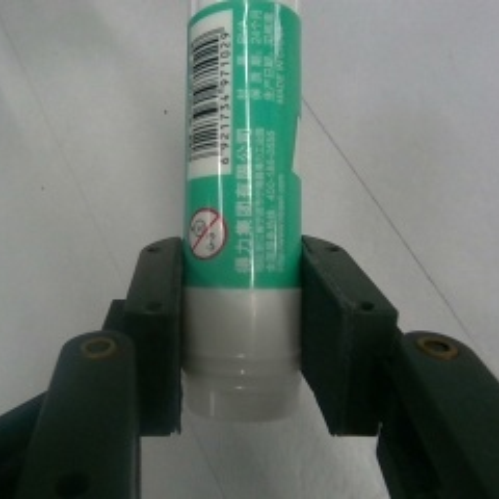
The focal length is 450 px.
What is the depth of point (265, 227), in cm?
7.4
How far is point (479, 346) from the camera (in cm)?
14.0
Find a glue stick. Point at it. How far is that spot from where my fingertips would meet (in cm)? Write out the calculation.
Where the fingertips would meet: pixel (234, 275), depth ≈ 11.2 cm
Glue stick: pixel (240, 362), depth ≈ 7.4 cm
Ahead = object depth − fingertip depth = 7.4 − 11.2 = -3.8 cm
Right of the fingertips ≈ -0.2 cm
Down from the fingertips ≈ 1.2 cm
Straight-line distance = √(ahead² + right² + down²) = √((-3.8)² + (-0.2)² + 1.2²) = 4.0 cm
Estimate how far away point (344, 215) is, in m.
0.157
